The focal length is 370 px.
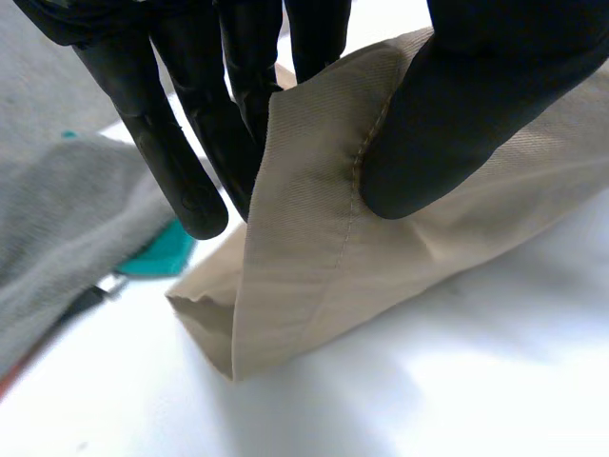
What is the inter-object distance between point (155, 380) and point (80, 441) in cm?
4.9

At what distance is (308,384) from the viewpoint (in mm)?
203

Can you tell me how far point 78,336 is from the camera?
266 mm

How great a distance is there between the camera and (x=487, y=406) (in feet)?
0.589

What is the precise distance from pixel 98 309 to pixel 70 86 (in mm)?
517

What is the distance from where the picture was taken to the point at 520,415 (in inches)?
6.86

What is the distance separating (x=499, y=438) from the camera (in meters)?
0.170

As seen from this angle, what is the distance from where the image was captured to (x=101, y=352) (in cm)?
25.0

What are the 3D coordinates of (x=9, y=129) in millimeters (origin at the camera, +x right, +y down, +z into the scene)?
(-478, -166, 599)

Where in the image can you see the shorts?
[314, 247]

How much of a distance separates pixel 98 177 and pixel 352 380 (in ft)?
1.055

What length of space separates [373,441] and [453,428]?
0.038 metres

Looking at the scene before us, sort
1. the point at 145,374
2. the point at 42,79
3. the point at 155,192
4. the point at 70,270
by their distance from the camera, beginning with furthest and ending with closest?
the point at 42,79, the point at 155,192, the point at 70,270, the point at 145,374

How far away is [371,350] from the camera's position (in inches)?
8.19

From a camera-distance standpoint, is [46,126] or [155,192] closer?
[155,192]

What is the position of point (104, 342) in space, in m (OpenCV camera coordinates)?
(-0.139, 0.076, 0.256)

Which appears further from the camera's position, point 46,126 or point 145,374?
point 46,126

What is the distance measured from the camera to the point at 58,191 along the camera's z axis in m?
0.363
